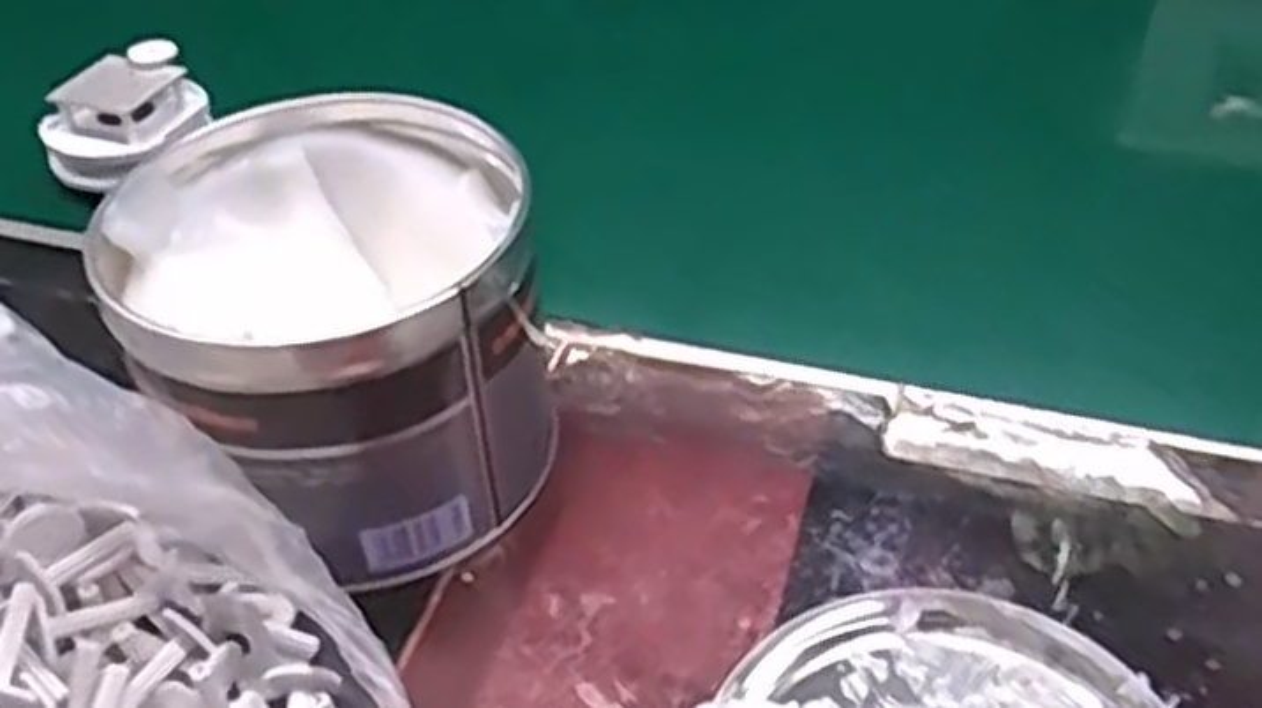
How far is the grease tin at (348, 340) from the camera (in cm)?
41.0
